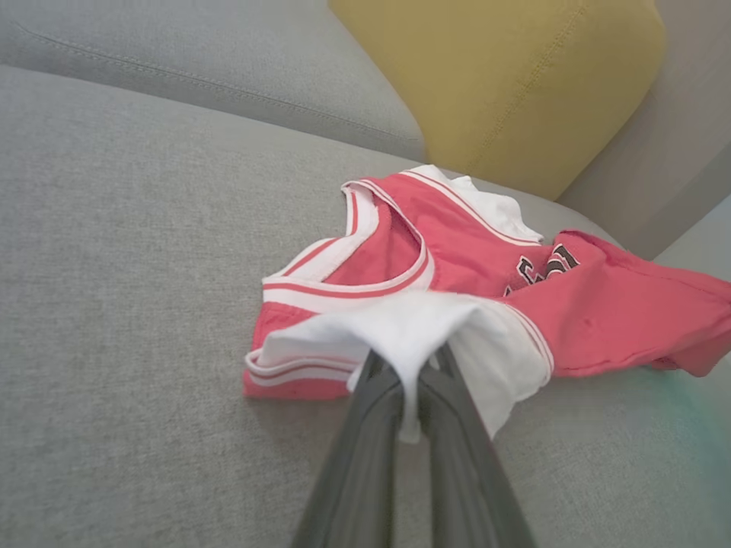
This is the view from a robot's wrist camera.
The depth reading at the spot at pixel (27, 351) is 0.140 meters.
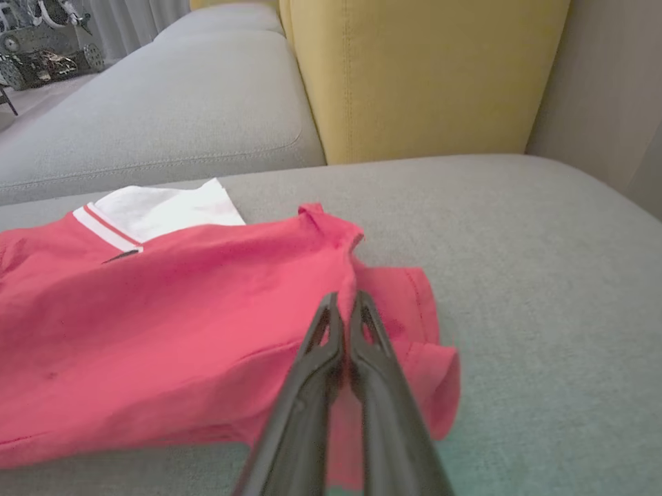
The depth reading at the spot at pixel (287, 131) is 0.575 meters.
